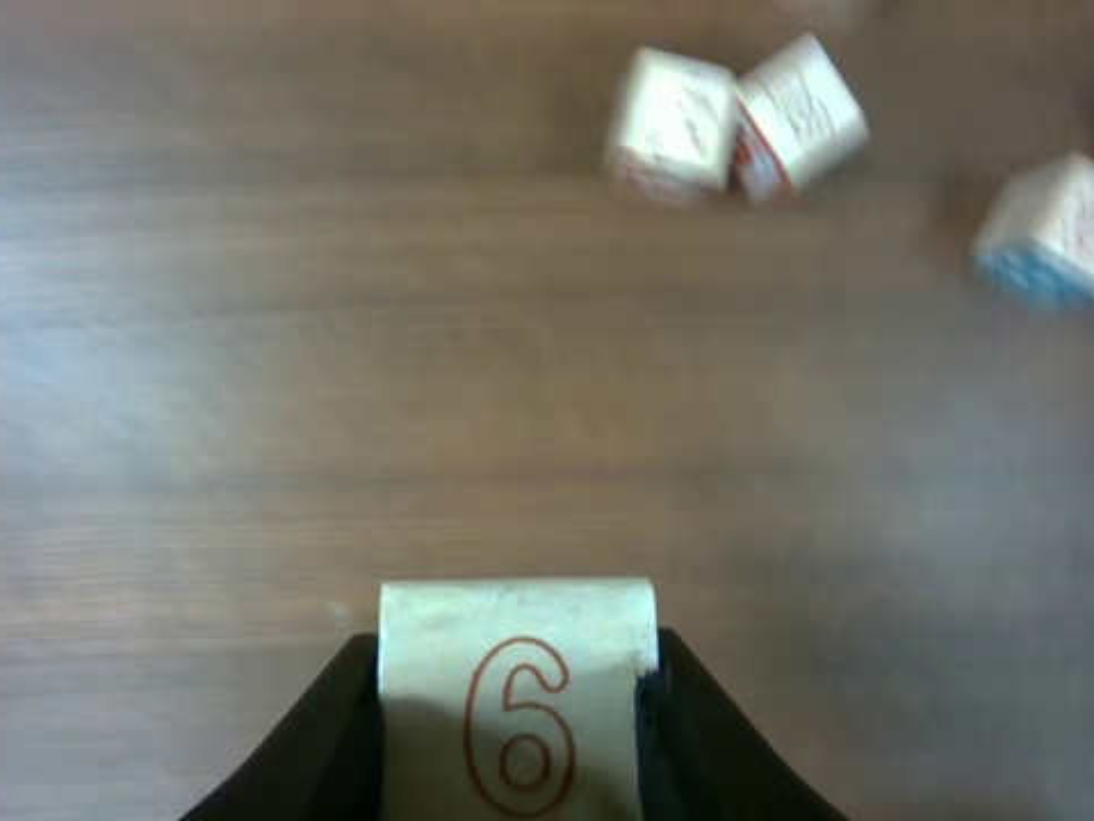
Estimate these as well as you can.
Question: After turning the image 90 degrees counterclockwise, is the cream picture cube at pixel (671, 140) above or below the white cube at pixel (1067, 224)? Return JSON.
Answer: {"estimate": "below"}

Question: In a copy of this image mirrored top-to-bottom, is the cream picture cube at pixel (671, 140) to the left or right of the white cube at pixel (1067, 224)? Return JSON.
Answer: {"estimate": "left"}

